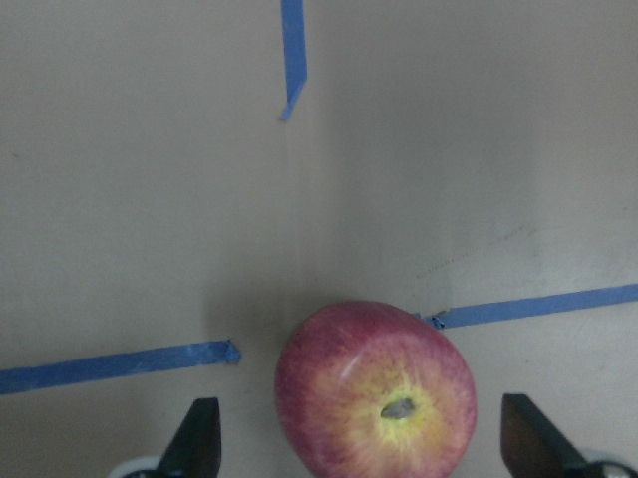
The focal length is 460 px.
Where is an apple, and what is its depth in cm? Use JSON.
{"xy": [375, 395], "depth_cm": 15.4}
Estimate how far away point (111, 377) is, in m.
0.194
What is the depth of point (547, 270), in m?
0.243
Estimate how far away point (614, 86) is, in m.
0.246
